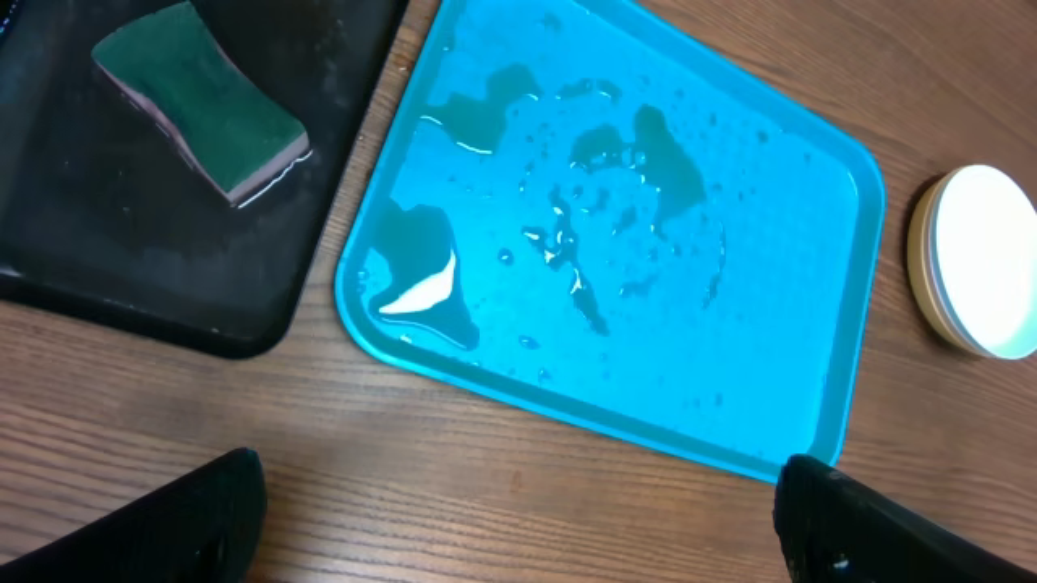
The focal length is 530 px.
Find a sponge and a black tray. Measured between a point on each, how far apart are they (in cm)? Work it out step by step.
Sponge: pixel (238, 138), depth: about 27.3 cm
Black tray: pixel (132, 253), depth: about 27.5 cm
Offset in the image plane: about 8.3 cm
Depth offset = 27.5 - 27.3 = 0.2 cm
Total distance = sqrt(offset in the image plane^2 + depth offset^2) = sqrt(8.3^2 + 0.2^2) = 8.3 cm
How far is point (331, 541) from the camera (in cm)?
30.3
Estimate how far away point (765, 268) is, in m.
0.43
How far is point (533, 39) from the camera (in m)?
0.37
